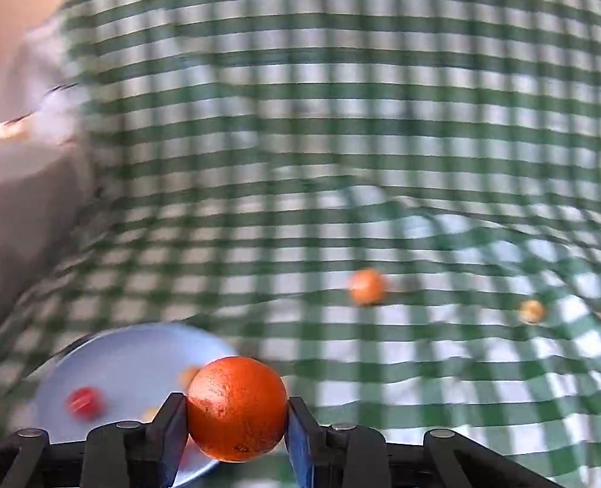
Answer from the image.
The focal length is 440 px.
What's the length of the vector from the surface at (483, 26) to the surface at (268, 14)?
Approximately 34.7 cm.
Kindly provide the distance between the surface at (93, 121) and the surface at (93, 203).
My estimate is 14.4 cm.
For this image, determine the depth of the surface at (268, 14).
64.6 cm.
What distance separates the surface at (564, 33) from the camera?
It's roughly 61.3 cm from the lens.
